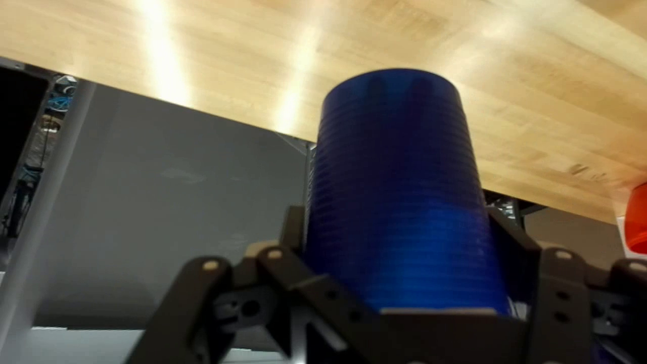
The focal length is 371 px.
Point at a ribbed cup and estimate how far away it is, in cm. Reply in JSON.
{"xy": [399, 172], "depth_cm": 12.9}
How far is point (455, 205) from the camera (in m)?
0.127
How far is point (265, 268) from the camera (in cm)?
11.1
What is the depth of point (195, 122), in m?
1.392
